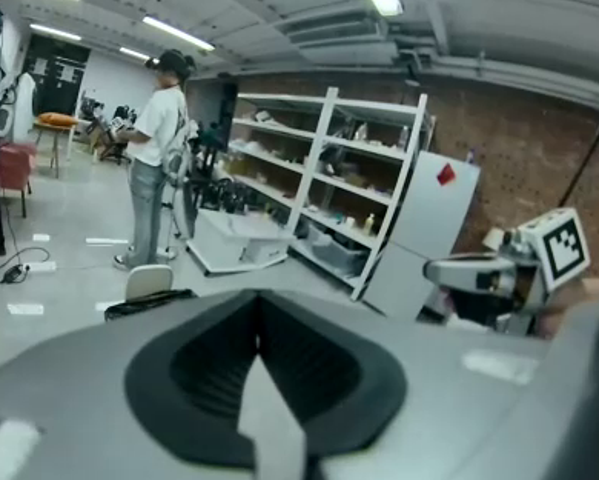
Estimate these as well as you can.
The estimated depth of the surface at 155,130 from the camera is one hundred ten centimetres.
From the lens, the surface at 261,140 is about three hundred eighty-three centimetres away.
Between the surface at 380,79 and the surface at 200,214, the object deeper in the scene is the surface at 380,79.
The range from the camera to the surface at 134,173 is one hundred twenty-one centimetres.
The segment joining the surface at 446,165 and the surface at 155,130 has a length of two hundred twenty-five centimetres.
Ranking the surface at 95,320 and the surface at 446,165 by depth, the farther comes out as the surface at 446,165.
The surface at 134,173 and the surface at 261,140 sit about two hundred ninety-nine centimetres from each other.
